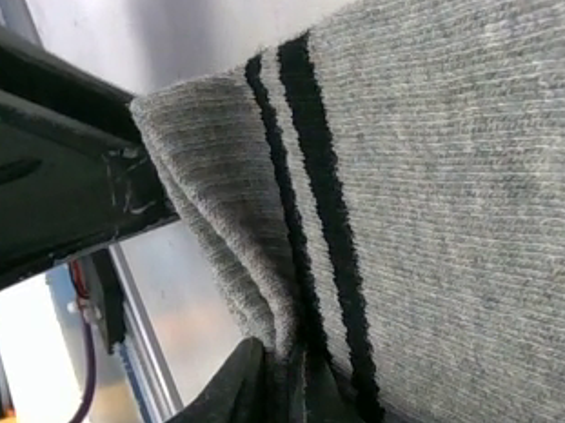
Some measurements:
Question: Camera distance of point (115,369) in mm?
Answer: approximately 478 millimeters

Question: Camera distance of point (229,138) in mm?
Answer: approximately 140 millimeters

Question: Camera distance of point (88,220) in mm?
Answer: approximately 171 millimeters

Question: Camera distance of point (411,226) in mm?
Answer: approximately 99 millimeters

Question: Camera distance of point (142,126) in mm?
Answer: approximately 142 millimeters

